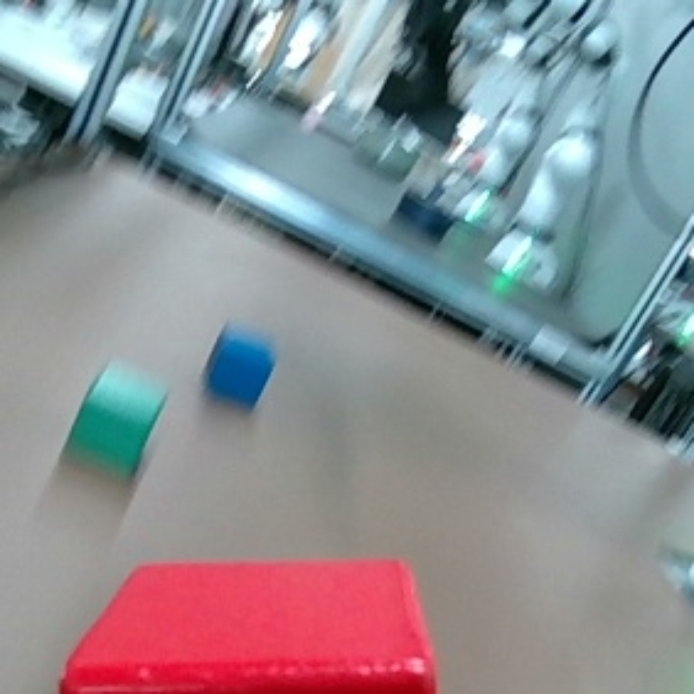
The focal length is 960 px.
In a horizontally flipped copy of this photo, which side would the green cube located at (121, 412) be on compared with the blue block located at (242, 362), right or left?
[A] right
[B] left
[A] right
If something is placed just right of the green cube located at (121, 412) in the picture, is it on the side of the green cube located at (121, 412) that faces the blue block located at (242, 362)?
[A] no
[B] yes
[B] yes
